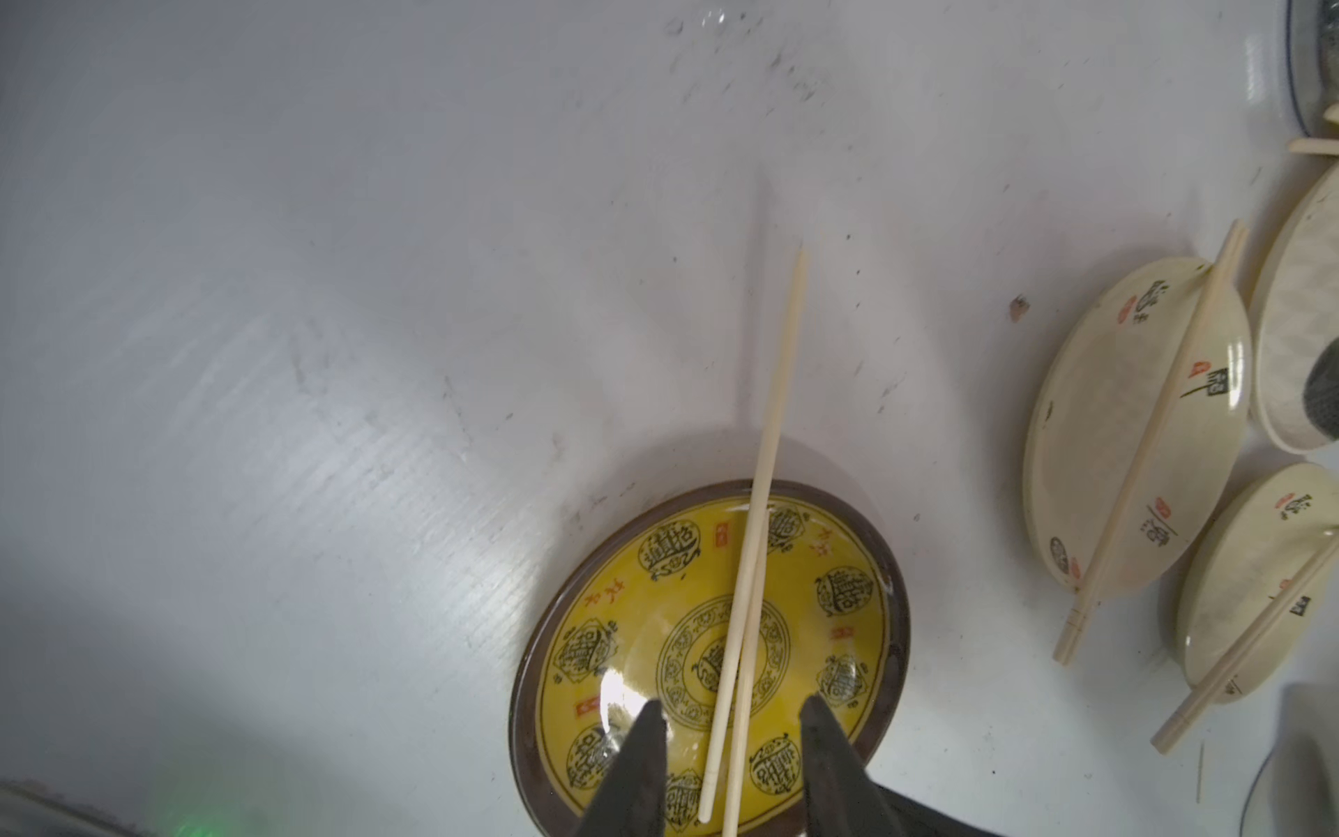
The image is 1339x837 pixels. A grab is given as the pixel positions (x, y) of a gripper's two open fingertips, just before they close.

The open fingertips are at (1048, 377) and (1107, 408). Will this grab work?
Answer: No

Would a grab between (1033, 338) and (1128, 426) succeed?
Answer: Yes

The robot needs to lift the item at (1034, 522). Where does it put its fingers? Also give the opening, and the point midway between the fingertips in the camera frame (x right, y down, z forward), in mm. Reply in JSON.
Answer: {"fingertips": [[1012, 384], [1119, 448]], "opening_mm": 90, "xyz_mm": [176, -16, 231]}

